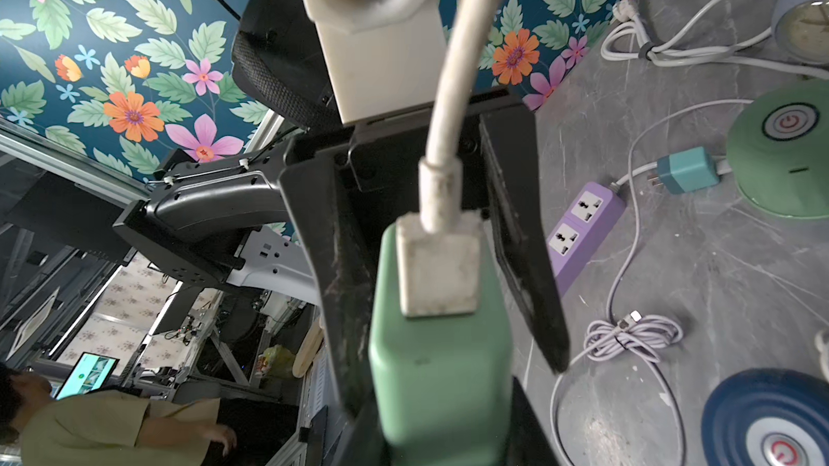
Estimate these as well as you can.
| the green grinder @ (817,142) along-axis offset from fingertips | 6.2 in |
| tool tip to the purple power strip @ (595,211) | 15.7 in |
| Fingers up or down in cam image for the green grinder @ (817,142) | Up |
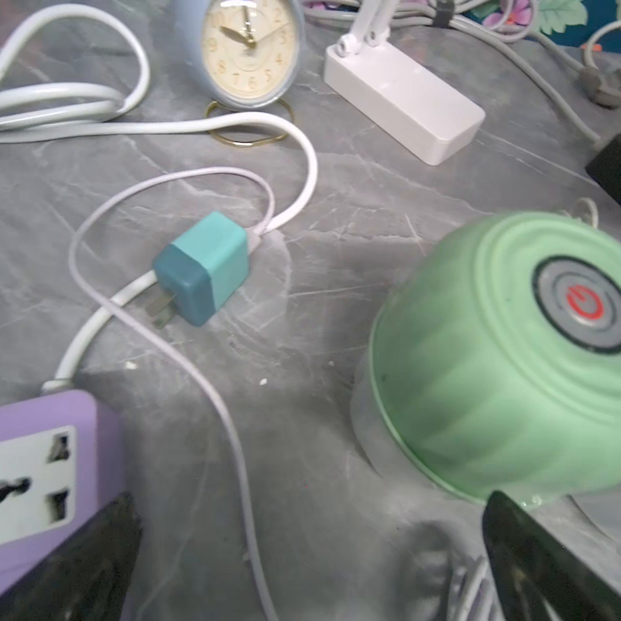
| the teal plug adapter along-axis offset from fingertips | 3.9 in |
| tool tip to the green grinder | 2.5 in |
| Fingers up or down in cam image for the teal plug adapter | Up |
